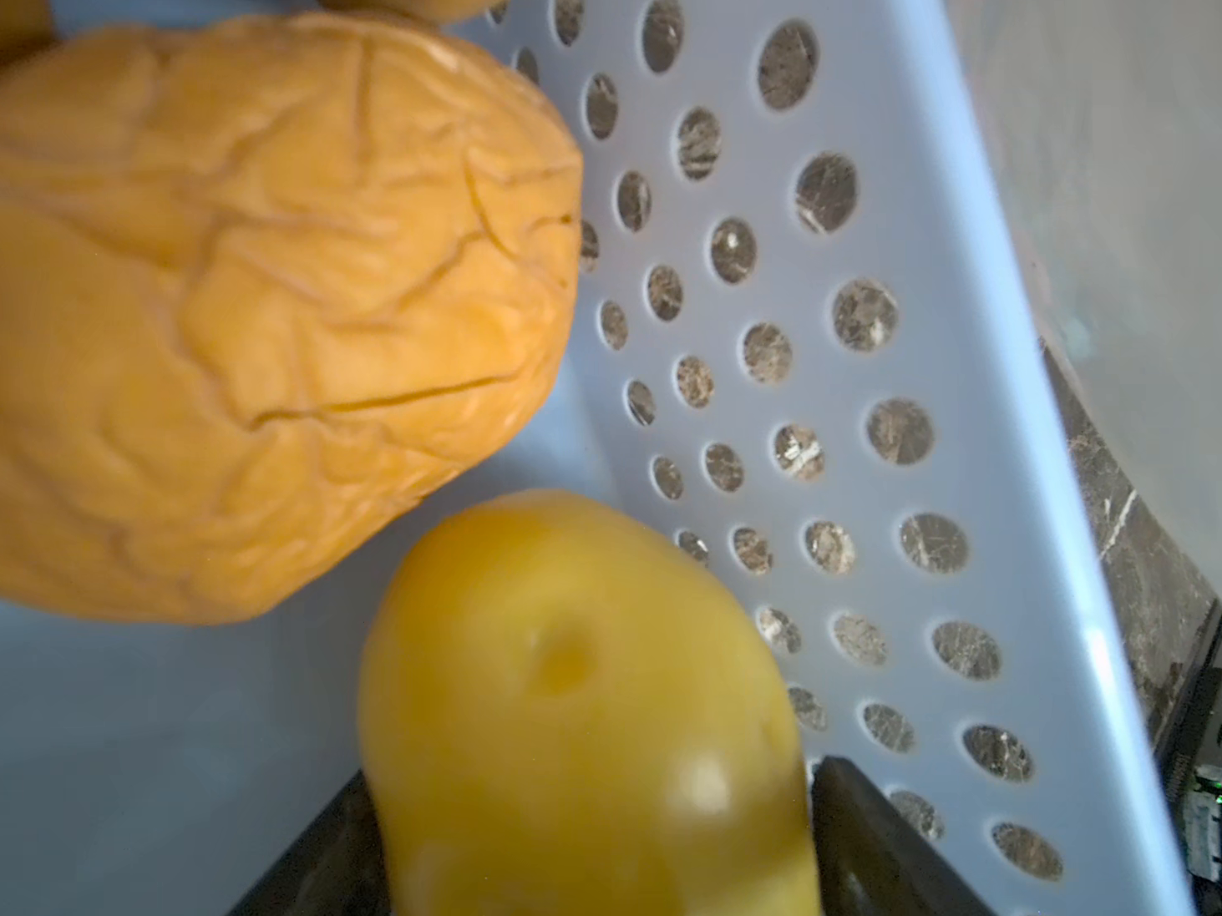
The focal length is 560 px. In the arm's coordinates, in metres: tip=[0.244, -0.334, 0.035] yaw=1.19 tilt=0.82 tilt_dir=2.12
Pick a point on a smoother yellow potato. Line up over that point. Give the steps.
Smoother yellow potato: pixel (580, 743)
Where the gripper would land: (605, 789)
Gap right in the image ≈ -0.019 m
Gap up in the image ≈ 0.015 m
Image right, in the arm's axes = (cos(yaw), sin(yaw)) = (cos(1.19), sin(1.19)) = (0.372, 0.928)
Image up, in the arm's axes = (-sin(yaw), cos(yaw)) = (-0.928, 0.372)
Move = gap right * image right + gap up * image up = -0.019 * (0.372, 0.928) + 0.015 * (-0.928, 0.372) = (-0.021, -0.012) m
New position = tip + move = (0.244, -0.334) + (-0.021, -0.012) = (0.223, -0.346) m
Distance to move = sqrt((-0.021)^2 + (-0.012)^2) = 0.024 m
Lined up to begin with (within 0.02 m)? 0.024 >= 0.02, so no
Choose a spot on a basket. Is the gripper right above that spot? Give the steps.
Basket: pixel (63, 778)
Where the gripper would land: (605, 789)
Gap right in the image ≈ -0.072 m
Gap up in the image ≈ 0.009 m
Image right, in the arm's axes = (cos(yaw), sin(yaw)) = (cos(1.19), sin(1.19)) = (0.372, 0.928)
Image up, in the arm's axes = (-sin(yaw), cos(yaw)) = (-0.928, 0.372)
Move = gap right * image right + gap up * image up = -0.072 * (0.372, 0.928) + 0.009 * (-0.928, 0.372) = (-0.035, -0.063) m
New position = tip + move = (0.244, -0.334) + (-0.035, -0.063) = (0.209, -0.397) m
Distance to move = sqrt((-0.035)^2 + (-0.063)^2) = 0.072 m
Lined up (within 0.02 m)? 0.072 >= 0.02, so no
